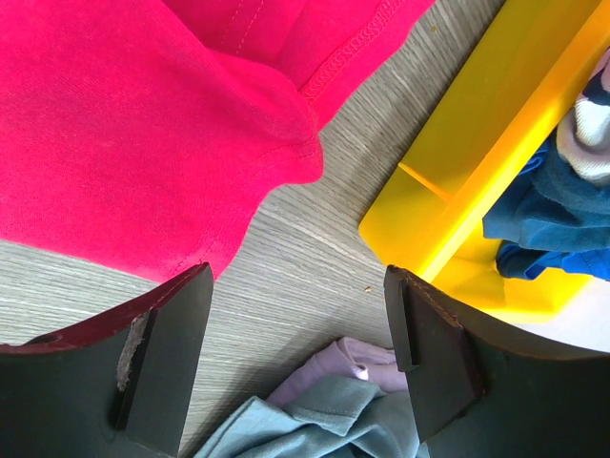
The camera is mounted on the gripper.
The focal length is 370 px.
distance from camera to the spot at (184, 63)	4.9 in.
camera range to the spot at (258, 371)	10.6 in.
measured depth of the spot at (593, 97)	4.7 in.
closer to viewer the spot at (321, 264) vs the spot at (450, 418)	The spot at (450, 418).
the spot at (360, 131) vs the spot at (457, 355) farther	The spot at (360, 131).
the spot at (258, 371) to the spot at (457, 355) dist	8.4 in.
